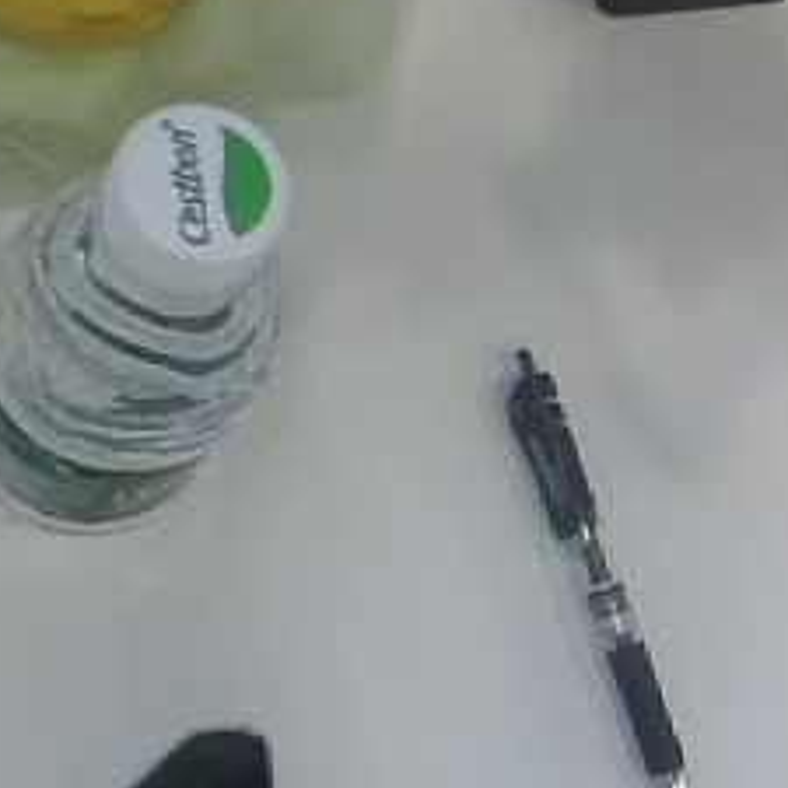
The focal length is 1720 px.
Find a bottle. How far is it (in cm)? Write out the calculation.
Location: (120, 341)
Opposite edges: (2, 267), (264, 367)
Span in pixels = sqrt((264 - 2)**2 + (367 - 267)**2) = 280 px
Real span ~ 5.7 cm
Distance = focal length * real span / span in pixels = 1720 * 5.7 / 280 = 35.0 cm
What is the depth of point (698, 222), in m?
0.564
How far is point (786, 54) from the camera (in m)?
0.598
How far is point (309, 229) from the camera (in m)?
0.507
